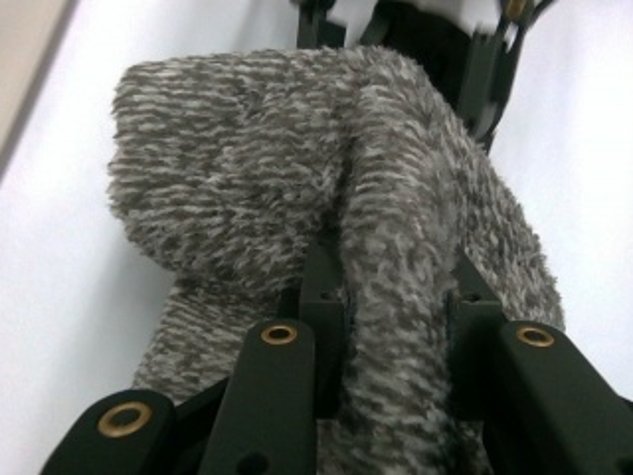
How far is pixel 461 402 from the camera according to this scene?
0.076 meters

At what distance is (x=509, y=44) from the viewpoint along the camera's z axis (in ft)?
0.448

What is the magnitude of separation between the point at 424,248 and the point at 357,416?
0.032 metres

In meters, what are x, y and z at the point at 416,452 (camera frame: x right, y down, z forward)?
(0.016, 0.034, 0.067)

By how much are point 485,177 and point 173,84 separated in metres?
0.075

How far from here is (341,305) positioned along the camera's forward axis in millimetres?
78

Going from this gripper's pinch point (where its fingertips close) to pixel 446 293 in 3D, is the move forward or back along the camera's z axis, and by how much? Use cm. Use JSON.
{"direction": "back", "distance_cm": 3.3}

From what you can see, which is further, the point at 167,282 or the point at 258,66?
the point at 167,282

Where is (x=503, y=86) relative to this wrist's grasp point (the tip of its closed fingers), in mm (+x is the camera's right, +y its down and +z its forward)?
(48, -60, 32)

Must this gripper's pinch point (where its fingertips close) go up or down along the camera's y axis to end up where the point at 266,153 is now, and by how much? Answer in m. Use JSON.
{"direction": "up", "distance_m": 0.027}

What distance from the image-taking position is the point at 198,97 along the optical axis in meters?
0.103

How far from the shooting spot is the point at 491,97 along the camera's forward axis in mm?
143

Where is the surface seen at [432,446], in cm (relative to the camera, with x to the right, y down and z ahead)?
(1.9, 3.4, 6.8)

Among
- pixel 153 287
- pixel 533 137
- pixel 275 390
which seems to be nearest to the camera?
pixel 275 390

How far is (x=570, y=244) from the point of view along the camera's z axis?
181mm

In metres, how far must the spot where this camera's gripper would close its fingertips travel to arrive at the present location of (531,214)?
0.108

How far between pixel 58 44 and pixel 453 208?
201 mm

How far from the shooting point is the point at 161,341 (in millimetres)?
116

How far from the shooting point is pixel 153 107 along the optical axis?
3.98 inches

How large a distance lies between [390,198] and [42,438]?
15.0 centimetres

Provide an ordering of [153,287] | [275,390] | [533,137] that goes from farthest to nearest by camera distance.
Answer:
[533,137], [153,287], [275,390]

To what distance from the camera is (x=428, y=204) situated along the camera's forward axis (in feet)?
0.270

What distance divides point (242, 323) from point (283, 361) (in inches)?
2.05

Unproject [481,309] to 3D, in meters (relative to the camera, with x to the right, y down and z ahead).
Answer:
(0.030, 0.013, 0.076)

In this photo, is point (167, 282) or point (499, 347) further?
point (167, 282)

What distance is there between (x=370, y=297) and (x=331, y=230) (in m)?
0.027
